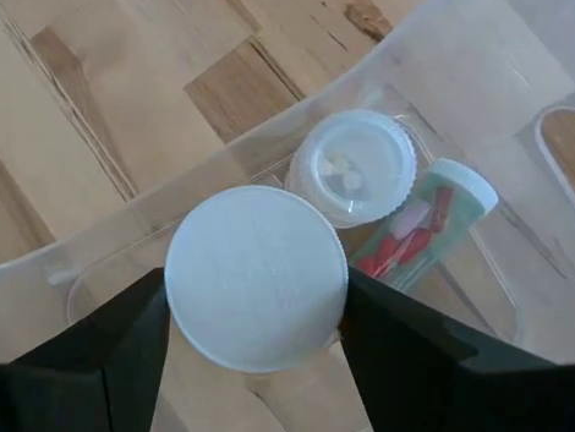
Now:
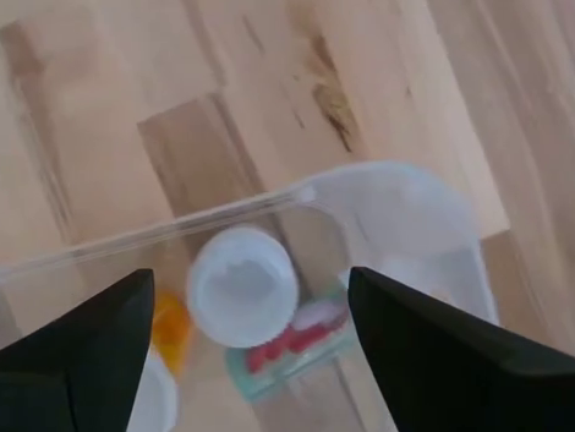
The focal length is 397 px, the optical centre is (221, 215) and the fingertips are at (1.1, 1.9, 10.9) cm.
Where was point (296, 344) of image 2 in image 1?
[401, 256]
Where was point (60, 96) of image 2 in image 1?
[103, 83]
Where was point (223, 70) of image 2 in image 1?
[254, 17]
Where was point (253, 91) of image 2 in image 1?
[287, 27]
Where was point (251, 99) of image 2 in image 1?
[286, 35]
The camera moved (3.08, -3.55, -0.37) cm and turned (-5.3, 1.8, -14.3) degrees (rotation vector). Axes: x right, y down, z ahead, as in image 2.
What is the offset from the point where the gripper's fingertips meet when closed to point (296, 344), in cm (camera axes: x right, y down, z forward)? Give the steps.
Match in image 1: (401, 256)
Lens distortion: small
Without the rotation = (401, 256) rotated by (5.3, -1.8, 14.3) degrees = (374, 260)
Disparity in y = 260 - 344 = -84 px
Pixels from centre = 260 - 215 = 45 px
Depth = (focal length · move down - pixels from centre · move ahead) / disparity = (397 · (-3.55) - 45 · (-0.37)) / (-84) = (-1409.35 - (-16.65)) / (-84) = -1392.7 / (-84) = 16.6 cm
Right of the camera = (x - centre x) · depth / focal length = (296 - 221) · 16.6 / 397 = 3.1 cm
Down from the camera = (y - centre y) · depth / focal length = (344 - 215) · 16.6 / 397 = 5.4 cm
Offset = (right, down, depth) - fingertips = (3.1, 5.4, 16.6) - (1.1, 1.9, 10.9) = (2.0, 3.5, 5.7) cm
Between the fingers? no
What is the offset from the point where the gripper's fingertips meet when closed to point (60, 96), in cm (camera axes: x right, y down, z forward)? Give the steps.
Match in image 1: (103, 83)
Lens distortion: small
Without the rotation = (103, 83) rotated by (5.3, -1.8, 14.3) degrees = (127, 11)
Disparity in y = 11 - 96 = -85 px
Pixels from centre = 11 - 215 = -204 px
Depth = (focal length · move down - pixels from centre · move ahead) / disparity = (397 · (-3.55) - (-204) · (-0.37)) / (-85) = (-1409.35 - 75.48) / (-85) = -1484.83 / (-85) = 17.5 cm
Right of the camera = (x - centre x) · depth / focal length = (60 - 221) · 17.5 / 397 = -7.1 cm
Down from the camera = (y - centre y) · depth / focal length = (96 - 215) · 17.5 / 397 = -5.2 cm
Offset = (right, down, depth) - fingertips = (-7.1, -5.2, 17.5) - (1.1, 1.9, 10.9) = (-8.2, -7.1, 6.6) cm
Between the fingers? no
